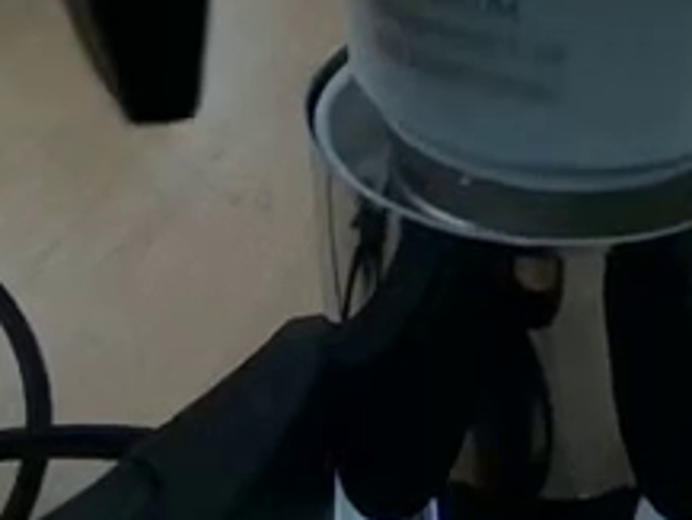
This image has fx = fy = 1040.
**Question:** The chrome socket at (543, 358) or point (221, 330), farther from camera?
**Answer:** point (221, 330)

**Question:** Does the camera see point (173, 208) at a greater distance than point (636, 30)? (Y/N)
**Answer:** Y

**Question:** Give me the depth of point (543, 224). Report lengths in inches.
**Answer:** 3.1

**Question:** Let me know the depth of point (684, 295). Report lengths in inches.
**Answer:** 3.2

